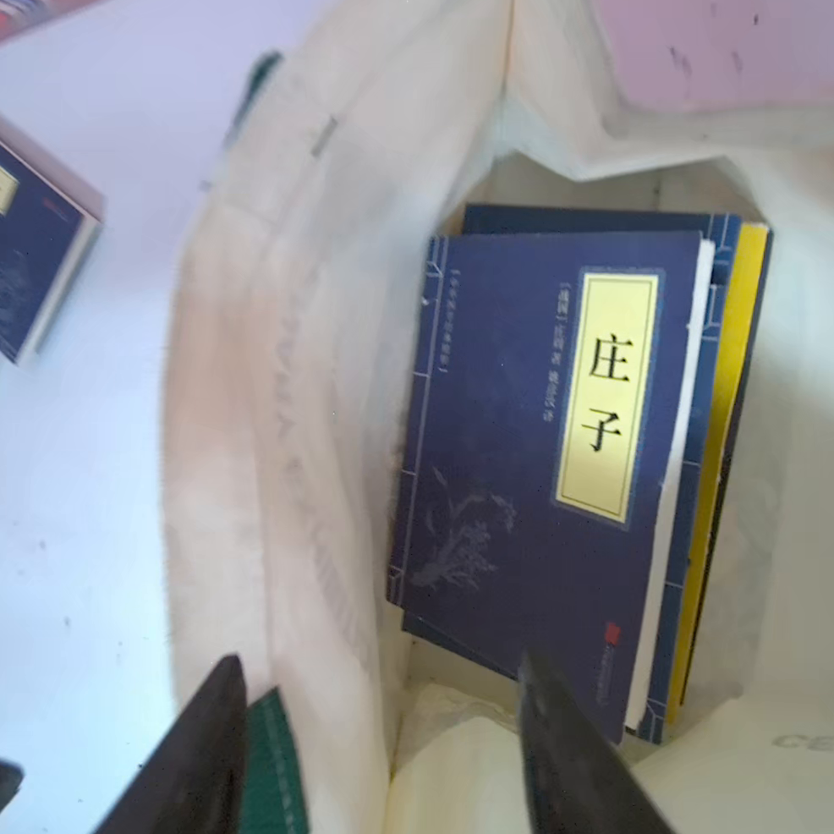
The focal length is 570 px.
[request] sideways and vertical correction to aim the gripper at the yellow title label at [618, 293]?
Options: right 0.095 m, then up 0.005 m | left 0.095 m, then up 0.005 m
[reply] right 0.095 m, then up 0.005 m
[request] how far left-right is the navy book at [562, 322] relative to the hand
Options: right 0.075 m | left 0.075 m
[reply] right 0.075 m
[request] What's the approach distance from the fingertips to the yellow book at [743, 301]?
Options: 0.157 m | 0.318 m
[reply] 0.157 m
[request] How far does the yellow book at [743, 301] sit to either side of the jaws?
Options: left 0.143 m | right 0.143 m
[reply] right 0.143 m
[request] Tell me how much farther the gripper must advance to line up with the yellow title label at [618, 293].
Options: 0.307 m | 0.165 m
[reply] 0.165 m
[request] What is the distance between the camera and the navy book at [562, 322]?
Options: 0.535 m | 0.254 m
[reply] 0.254 m
